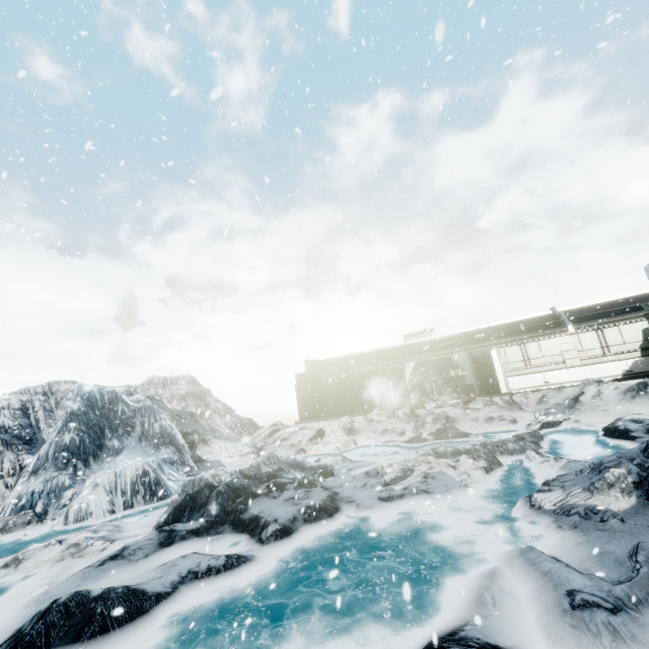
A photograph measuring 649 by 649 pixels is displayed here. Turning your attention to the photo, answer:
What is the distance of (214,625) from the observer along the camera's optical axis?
4609mm

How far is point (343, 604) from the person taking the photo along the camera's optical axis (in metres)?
4.56

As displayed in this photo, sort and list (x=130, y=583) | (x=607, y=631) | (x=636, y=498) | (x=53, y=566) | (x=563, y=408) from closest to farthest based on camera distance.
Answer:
(x=607, y=631) < (x=636, y=498) < (x=130, y=583) < (x=53, y=566) < (x=563, y=408)

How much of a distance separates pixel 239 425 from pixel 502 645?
20.5m

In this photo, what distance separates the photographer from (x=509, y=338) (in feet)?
64.2

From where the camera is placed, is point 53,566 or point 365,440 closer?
point 53,566

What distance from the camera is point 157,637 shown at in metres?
4.36

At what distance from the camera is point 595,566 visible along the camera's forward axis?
13.2 feet

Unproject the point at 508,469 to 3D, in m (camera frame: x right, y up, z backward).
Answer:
(5.01, -3.93, -8.84)

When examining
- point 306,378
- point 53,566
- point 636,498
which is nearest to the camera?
point 636,498

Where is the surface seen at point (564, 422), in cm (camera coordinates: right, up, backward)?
(963, -393, -1303)

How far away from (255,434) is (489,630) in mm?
19370

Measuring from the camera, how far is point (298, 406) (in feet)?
81.6

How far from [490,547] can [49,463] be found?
1622 cm

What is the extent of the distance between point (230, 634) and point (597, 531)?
5358 millimetres

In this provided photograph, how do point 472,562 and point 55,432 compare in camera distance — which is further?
point 55,432

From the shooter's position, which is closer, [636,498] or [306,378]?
[636,498]

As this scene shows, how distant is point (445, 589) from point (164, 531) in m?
6.02

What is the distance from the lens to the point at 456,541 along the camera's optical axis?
5531mm

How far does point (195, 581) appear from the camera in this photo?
525cm

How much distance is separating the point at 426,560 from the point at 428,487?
253 cm

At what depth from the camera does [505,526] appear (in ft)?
18.9

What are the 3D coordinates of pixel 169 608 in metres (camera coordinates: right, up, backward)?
(-2.27, -4.18, -4.77)
